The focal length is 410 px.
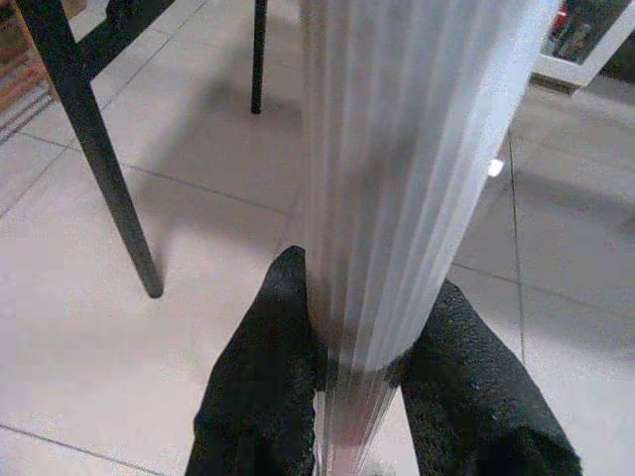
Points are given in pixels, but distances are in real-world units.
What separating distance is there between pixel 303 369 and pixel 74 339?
81.9 centimetres

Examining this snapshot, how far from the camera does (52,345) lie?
0.72 m

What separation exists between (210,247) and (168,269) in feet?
0.32

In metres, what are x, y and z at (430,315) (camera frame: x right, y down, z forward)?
(0.019, 0.013, 0.068)

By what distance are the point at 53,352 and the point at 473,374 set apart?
33.27 inches

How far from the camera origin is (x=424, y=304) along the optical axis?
0.199 feet

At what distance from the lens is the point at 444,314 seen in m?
0.07

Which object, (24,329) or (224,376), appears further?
(24,329)

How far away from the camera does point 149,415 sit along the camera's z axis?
68.6 centimetres

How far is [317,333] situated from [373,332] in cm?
1.1

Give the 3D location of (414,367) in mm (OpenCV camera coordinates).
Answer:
(17, 23, 71)

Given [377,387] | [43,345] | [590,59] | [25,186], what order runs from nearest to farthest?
[377,387] → [43,345] → [25,186] → [590,59]

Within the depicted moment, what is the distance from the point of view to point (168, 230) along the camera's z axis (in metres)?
0.86

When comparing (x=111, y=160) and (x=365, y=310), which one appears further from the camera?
(x=111, y=160)

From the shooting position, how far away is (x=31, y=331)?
0.73m

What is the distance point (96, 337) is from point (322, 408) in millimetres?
781

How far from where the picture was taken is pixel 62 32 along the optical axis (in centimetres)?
40.5

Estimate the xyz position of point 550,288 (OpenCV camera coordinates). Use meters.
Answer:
(0.534, 0.118, 0.931)

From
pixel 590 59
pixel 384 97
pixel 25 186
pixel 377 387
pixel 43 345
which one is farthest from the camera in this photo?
pixel 590 59

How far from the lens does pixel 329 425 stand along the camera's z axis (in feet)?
0.32

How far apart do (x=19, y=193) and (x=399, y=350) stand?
1056 mm

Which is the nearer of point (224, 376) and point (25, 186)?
point (224, 376)

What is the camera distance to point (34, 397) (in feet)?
2.23
